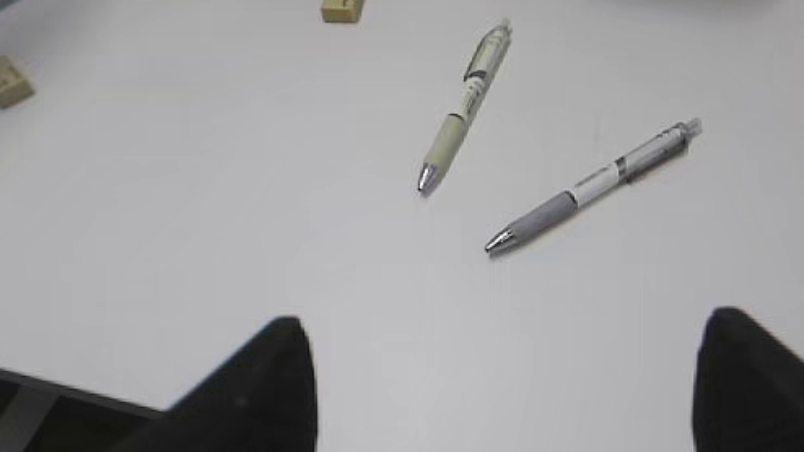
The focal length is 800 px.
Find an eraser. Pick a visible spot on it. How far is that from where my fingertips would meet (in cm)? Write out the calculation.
Where the fingertips would meet: pixel (507, 374), depth ≈ 12.1 cm
Eraser: pixel (344, 0), depth ≈ 51.2 cm
Forward = object depth − fingertip depth = 51.2 − 12.1 = 39.1 cm
Right of the fingertips ≈ -10.8 cm
Down from the fingertips ≈ -15.8 cm
Total distance = √(forward² + right² + down²) = √(39.1² + (-10.8)² + (-15.8)²) = 43.5 cm
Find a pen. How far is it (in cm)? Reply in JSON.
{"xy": [669, 143], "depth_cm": 43.0}
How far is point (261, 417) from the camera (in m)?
0.097
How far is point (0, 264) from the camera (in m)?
0.408
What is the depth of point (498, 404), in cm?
35.1
